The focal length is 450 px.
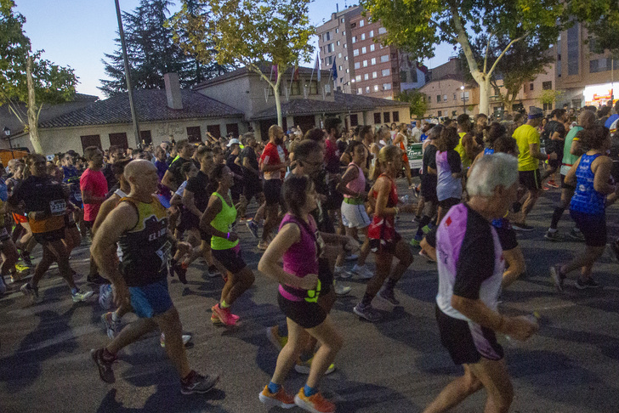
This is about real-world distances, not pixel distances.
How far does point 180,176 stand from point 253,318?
3.25 m

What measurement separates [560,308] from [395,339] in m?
1.83

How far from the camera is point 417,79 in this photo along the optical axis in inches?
3044

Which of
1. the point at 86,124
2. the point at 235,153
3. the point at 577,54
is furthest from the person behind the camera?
the point at 577,54

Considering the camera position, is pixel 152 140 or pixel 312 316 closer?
pixel 312 316

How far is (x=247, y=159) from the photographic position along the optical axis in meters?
9.86

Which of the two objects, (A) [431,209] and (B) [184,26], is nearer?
(A) [431,209]

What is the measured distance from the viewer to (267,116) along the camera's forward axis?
34631 mm

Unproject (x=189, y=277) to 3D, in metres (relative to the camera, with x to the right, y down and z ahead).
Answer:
(-1.83, 1.09, 7.08)

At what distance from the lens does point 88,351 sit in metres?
4.93

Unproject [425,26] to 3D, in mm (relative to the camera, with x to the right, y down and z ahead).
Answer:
(4654, -7181, 17320)

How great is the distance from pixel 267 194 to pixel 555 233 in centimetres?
466

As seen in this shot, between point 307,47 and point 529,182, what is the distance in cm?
1624

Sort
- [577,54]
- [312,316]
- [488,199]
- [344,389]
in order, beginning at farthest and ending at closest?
1. [577,54]
2. [344,389]
3. [312,316]
4. [488,199]

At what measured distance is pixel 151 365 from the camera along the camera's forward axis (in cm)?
438

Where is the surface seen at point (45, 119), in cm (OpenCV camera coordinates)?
(-1745, -584, 3135)

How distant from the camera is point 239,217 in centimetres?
1071

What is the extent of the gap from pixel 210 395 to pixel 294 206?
1.82 meters

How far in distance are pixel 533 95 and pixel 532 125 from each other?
6207cm

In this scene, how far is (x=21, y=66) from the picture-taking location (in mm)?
24849

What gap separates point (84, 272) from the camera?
813 centimetres

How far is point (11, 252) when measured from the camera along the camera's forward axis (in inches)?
284

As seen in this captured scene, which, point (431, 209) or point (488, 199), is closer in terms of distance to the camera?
point (488, 199)
